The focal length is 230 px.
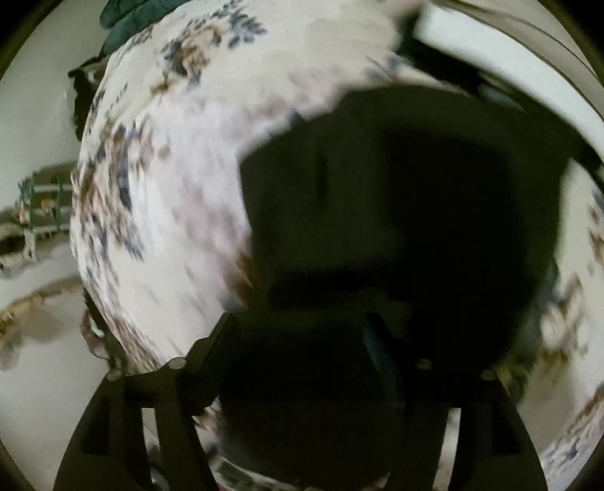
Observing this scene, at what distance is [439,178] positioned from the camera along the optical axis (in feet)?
0.454

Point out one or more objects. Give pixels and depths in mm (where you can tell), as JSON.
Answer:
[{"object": "dark garment", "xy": [396, 196]}, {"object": "flowered bedspread", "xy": [170, 189], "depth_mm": 237}]

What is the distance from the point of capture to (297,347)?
7.89 inches

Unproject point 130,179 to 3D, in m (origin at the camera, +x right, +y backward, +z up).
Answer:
(-0.261, -0.273, 0.120)

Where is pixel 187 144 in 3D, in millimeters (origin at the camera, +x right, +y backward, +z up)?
(-127, -218, 128)

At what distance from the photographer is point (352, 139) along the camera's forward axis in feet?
0.518

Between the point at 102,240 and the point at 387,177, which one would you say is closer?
the point at 387,177

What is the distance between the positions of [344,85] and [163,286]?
1.002ft

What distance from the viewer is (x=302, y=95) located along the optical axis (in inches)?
6.65

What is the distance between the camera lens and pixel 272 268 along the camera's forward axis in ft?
0.655

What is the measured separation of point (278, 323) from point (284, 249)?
7.0 centimetres

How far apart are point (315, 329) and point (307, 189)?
0.383ft

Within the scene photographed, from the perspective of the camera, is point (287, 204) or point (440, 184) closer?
point (440, 184)

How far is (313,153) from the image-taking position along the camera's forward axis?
0.562 feet

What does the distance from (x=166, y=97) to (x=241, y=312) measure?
1.005ft

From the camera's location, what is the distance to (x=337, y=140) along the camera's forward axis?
163mm

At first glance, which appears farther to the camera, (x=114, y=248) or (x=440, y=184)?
(x=114, y=248)

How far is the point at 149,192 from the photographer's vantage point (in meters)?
0.254
